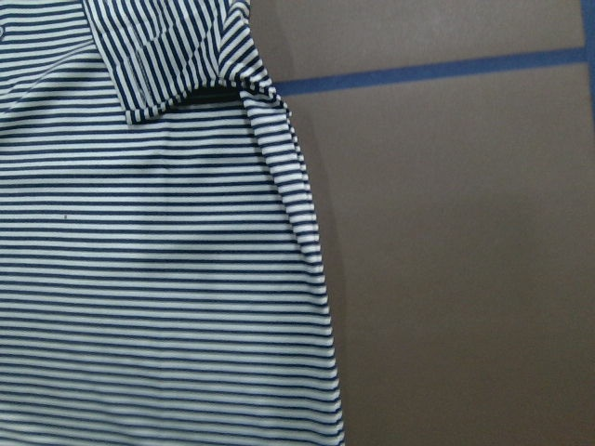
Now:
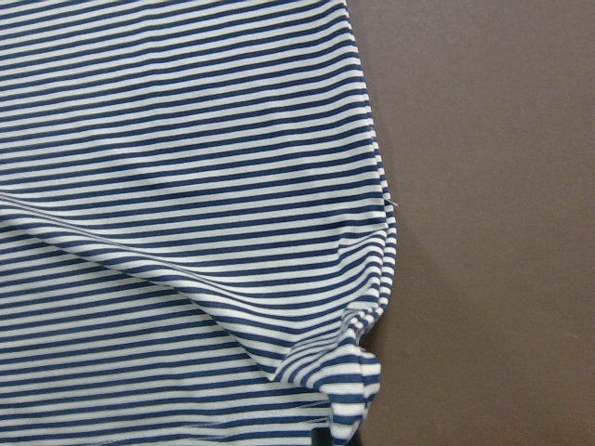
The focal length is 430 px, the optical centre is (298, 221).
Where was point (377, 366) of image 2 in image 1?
out of view
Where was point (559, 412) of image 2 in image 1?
out of view
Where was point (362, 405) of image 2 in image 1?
out of view
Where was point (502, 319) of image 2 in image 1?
out of view
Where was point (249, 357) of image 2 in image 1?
out of view
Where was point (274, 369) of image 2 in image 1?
out of view
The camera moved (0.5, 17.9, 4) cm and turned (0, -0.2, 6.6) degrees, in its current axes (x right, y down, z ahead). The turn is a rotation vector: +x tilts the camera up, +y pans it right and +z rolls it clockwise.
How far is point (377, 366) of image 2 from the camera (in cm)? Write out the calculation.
Same point in image 1: out of view, so can't triangulate
Estimated depth ~ 18.5 cm
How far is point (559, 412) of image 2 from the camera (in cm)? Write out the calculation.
Same point in image 1: out of view, so can't triangulate
Estimated depth ~ 19.5 cm
